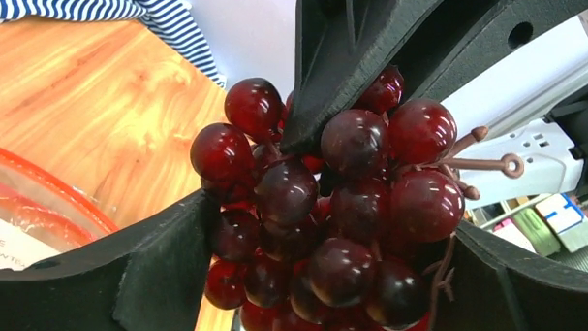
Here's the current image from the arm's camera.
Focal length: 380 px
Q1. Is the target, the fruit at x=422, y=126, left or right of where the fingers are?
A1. right

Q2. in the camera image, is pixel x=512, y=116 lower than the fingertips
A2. no

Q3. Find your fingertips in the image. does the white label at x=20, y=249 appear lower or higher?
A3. lower

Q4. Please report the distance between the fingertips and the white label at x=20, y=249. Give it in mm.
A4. 158

